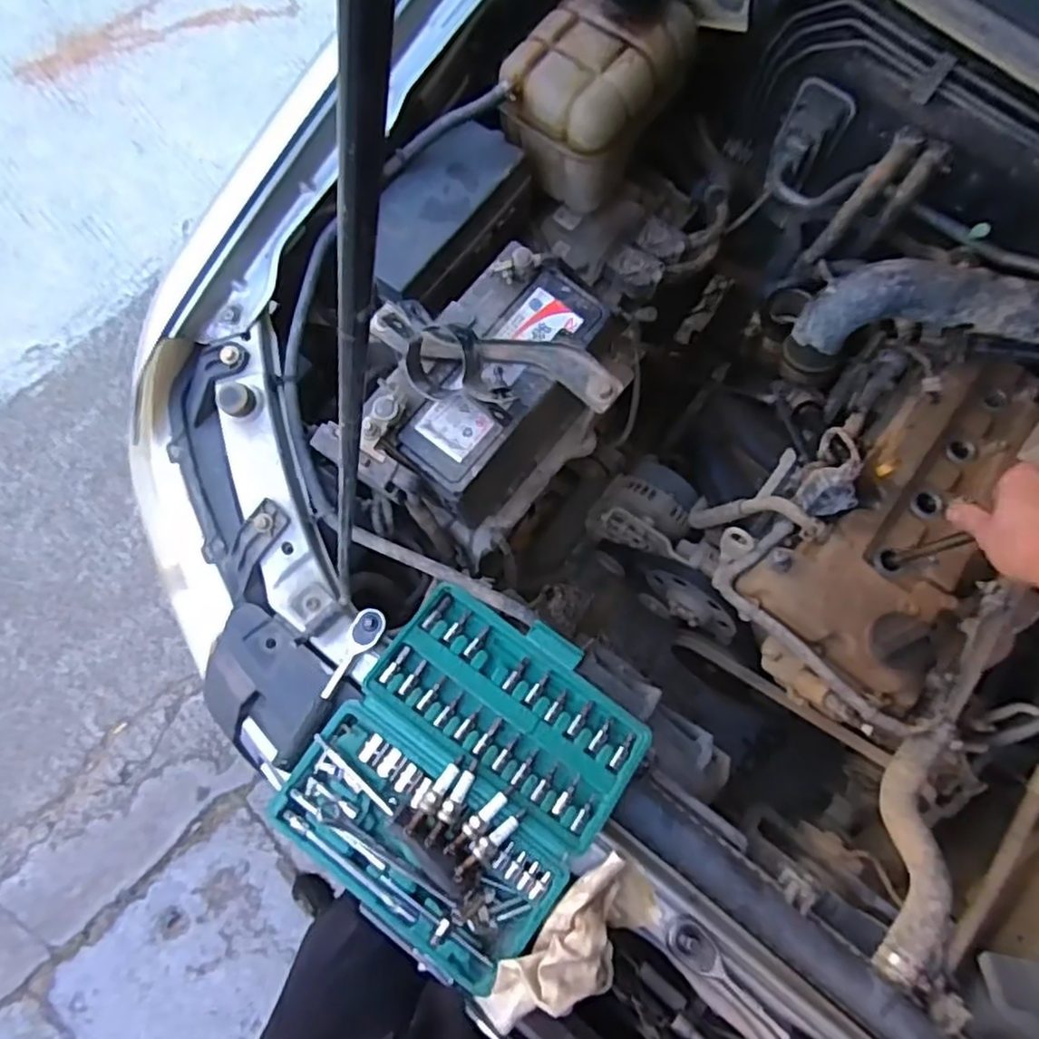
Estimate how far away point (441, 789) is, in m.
0.551
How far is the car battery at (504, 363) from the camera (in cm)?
71.9
